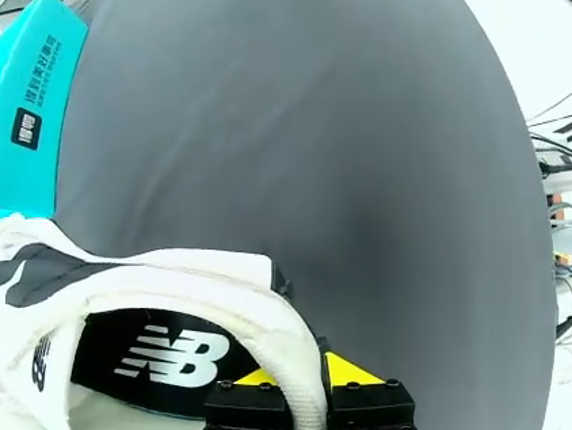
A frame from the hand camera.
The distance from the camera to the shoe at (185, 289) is 8.7 cm.
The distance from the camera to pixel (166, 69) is 33.5 cm.
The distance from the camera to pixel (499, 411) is 22.8 cm.
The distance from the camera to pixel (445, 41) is 29.8 cm.
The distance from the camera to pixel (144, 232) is 30.8 cm.
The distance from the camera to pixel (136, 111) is 33.1 cm.
